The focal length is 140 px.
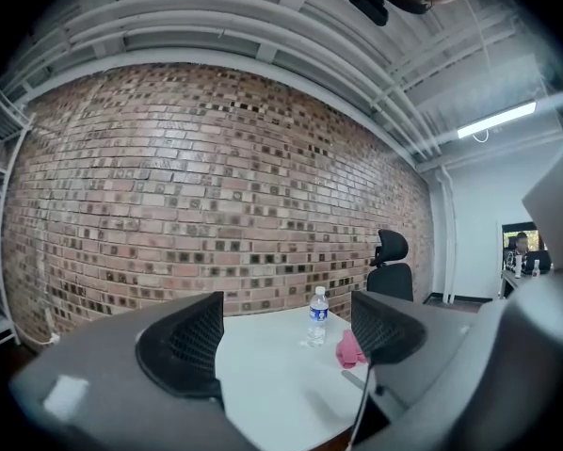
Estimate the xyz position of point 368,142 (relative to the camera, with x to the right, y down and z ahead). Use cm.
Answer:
(87.4, -84.5, 117.8)

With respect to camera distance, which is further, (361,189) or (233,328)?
(361,189)

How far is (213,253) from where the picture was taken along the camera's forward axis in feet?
1.944

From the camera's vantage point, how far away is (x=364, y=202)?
3.365 feet

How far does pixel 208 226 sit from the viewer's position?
596 mm

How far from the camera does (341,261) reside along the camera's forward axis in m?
0.873

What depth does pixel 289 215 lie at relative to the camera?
75.8 centimetres

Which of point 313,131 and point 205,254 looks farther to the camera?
point 313,131

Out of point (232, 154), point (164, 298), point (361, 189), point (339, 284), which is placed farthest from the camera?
point (361, 189)

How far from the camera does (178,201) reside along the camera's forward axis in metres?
0.551

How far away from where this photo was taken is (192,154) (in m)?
0.586

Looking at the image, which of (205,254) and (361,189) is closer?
(205,254)

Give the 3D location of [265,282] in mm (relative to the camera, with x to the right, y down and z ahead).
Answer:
(-83, 285, 670)

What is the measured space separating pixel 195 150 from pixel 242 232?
0.471m

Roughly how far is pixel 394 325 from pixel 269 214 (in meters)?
0.687

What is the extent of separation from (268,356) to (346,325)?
0.373m

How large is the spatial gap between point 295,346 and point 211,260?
1.586 ft

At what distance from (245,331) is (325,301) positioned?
1.117 feet

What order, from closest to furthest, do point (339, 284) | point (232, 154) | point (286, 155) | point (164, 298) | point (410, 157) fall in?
1. point (164, 298)
2. point (232, 154)
3. point (286, 155)
4. point (339, 284)
5. point (410, 157)

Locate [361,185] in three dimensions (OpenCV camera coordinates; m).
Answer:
(0.641, -0.331, 1.032)

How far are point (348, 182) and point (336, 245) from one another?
487mm

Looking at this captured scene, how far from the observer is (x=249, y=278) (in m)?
0.644

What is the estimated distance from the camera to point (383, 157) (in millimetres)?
1269
